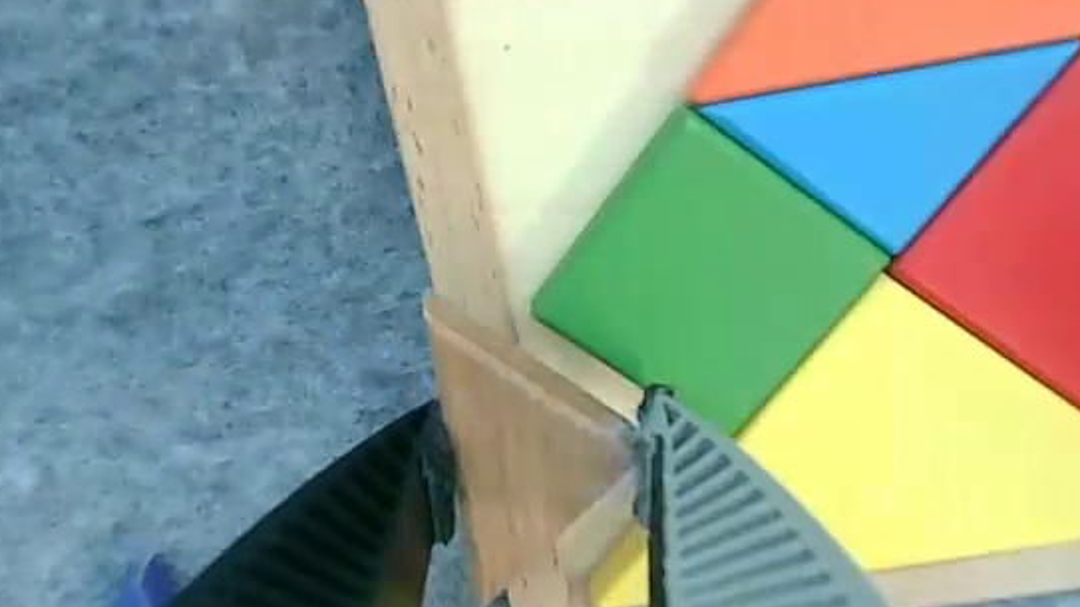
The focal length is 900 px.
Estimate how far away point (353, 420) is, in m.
0.141
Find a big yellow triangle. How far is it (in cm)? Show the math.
Pixel: (919, 444)
Edges: (883, 568), (1021, 373)
Size in the image = sqrt((1021 - 883)**2 + (568 - 373)**2) = 239 px
True size ~ 3.5 cm
Depth = focal length * true size / size in the image = 900 * 3.5 / 239 = 13.2 cm
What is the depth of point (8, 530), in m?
0.150
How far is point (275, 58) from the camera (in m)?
0.122
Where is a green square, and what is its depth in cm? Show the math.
Pixel: (707, 273)
Edges: (603, 204), (805, 356)
Size in the image = sqrt((805 - 603)**2 + (356 - 204)**2) = 253 px
True size ~ 3.5 cm
Depth = focal length * true size / size in the image = 900 * 3.5 / 253 = 12.5 cm
